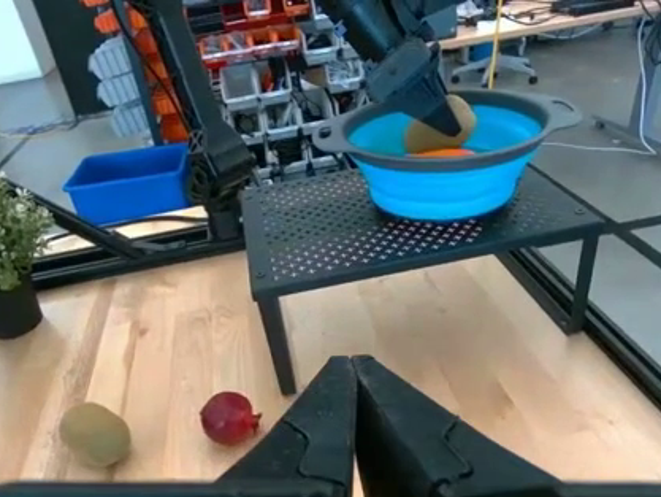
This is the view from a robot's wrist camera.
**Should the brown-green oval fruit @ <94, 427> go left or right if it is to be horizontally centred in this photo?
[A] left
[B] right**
[B] right

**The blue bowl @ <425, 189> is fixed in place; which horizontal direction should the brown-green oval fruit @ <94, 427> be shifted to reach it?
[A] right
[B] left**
[A] right

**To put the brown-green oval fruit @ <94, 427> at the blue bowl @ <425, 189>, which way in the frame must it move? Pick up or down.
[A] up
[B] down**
[A] up

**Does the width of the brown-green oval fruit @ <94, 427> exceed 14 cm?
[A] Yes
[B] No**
[B] No

